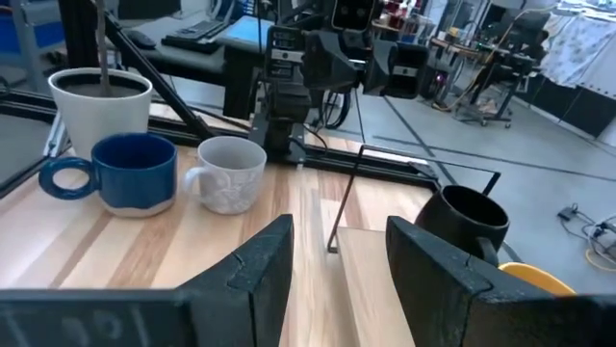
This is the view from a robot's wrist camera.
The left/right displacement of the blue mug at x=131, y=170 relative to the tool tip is 25.7 centimeters to the left.
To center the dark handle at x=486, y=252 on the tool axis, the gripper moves 18.4 centimeters to the right and 14.7 centimeters down.
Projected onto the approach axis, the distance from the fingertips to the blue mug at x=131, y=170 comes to 29.9 centimeters.
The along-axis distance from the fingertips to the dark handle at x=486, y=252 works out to 19.9 centimeters.
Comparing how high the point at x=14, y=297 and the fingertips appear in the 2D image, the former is lower.
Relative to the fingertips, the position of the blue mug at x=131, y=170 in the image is higher.
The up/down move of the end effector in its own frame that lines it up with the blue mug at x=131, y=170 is 8.5 centimeters down.
